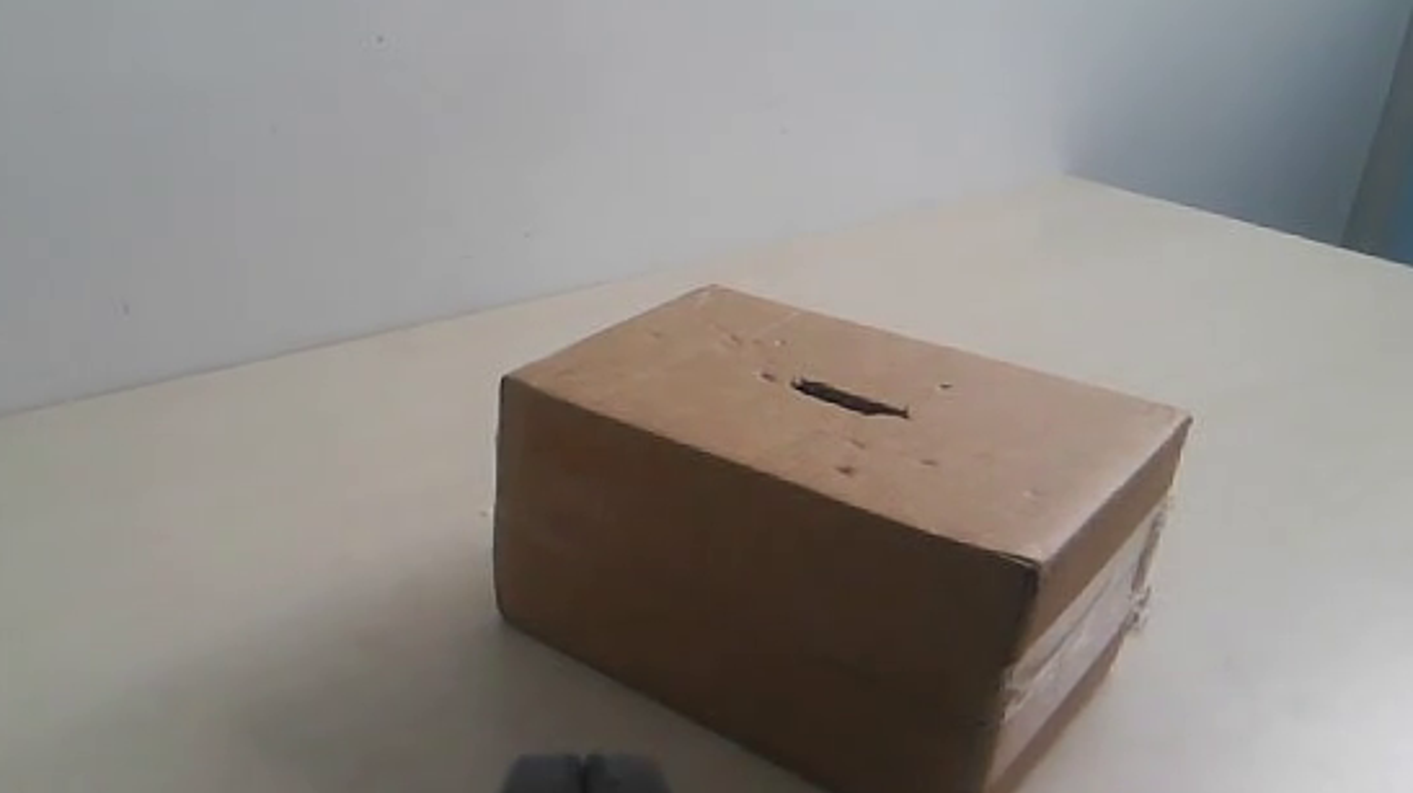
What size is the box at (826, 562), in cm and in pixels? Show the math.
True span ≈ 22.7 cm
Edge pixels: (499, 474), (1120, 642)
Span in the image = √((1120 − 499)² + (642 − 474)²) = 643 px
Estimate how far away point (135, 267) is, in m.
0.650
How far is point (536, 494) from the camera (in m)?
0.453
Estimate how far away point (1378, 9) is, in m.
1.245
